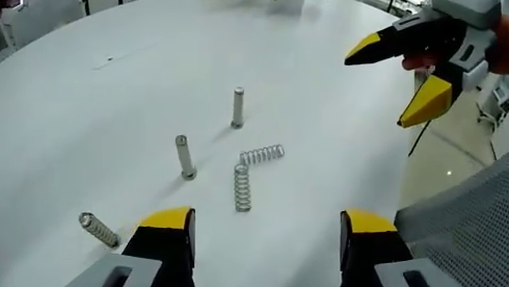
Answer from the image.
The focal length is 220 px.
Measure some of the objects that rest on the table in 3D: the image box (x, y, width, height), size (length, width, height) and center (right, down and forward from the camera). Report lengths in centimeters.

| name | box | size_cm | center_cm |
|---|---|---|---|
| metal bolt | [176, 135, 20, 45] | [1.4, 1.0, 5.8] | [-7.0, 1.9, 21.7] |

